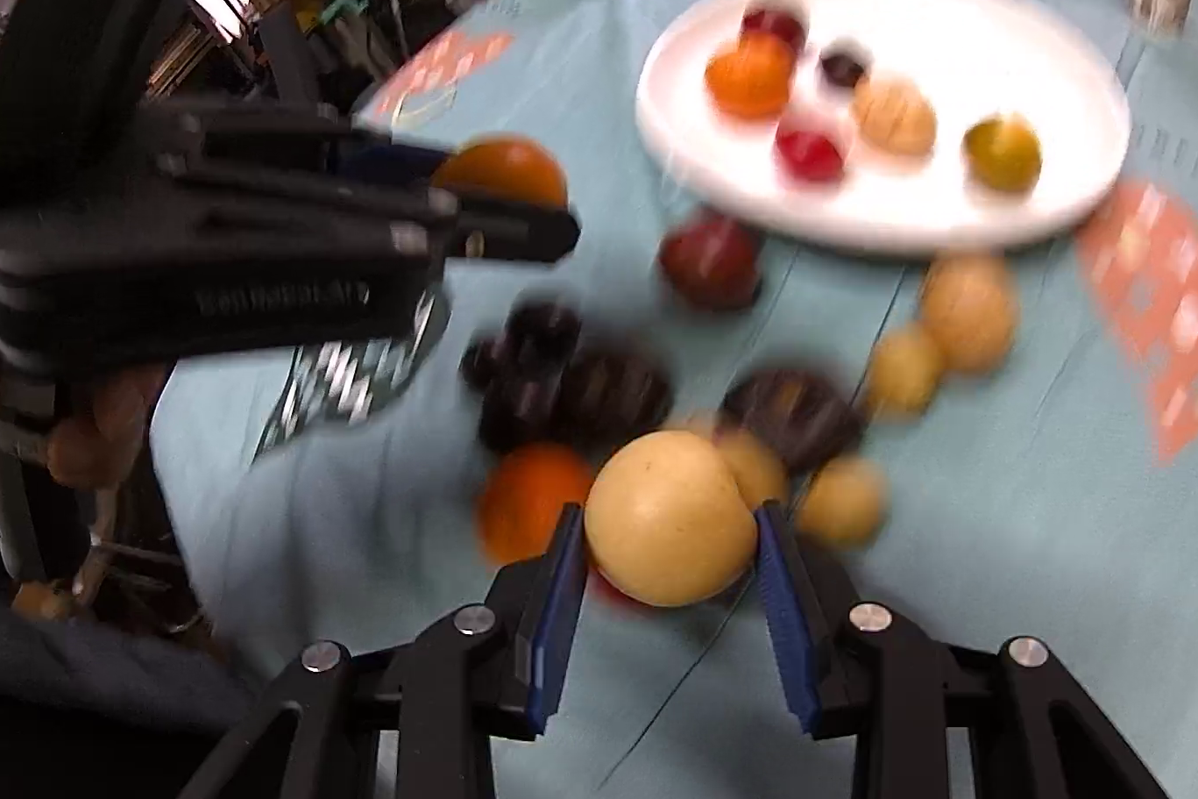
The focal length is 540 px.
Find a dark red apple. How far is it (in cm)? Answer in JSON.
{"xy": [708, 257], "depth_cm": 19.2}
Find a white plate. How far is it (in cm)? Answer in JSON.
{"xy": [981, 51], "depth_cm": 23.8}
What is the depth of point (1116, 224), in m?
0.18
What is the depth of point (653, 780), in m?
0.14
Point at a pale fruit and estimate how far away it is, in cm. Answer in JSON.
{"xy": [669, 526], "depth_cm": 10.3}
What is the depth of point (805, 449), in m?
0.16
